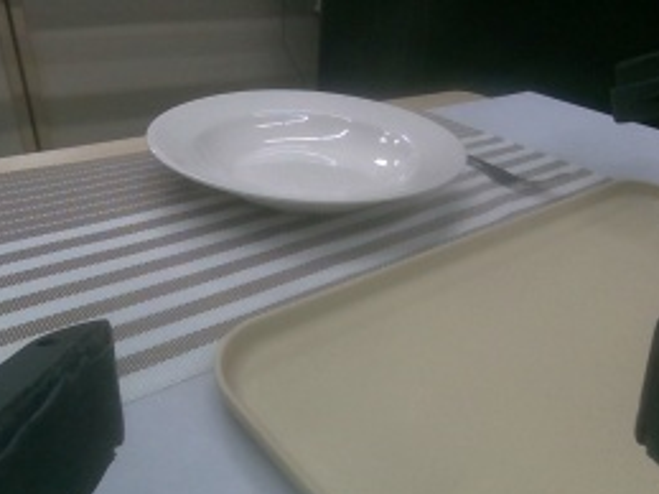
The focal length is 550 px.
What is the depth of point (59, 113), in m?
1.348
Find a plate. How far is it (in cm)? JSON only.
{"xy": [311, 151], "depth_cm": 42.2}
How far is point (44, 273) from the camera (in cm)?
27.2
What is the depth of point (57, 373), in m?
0.078
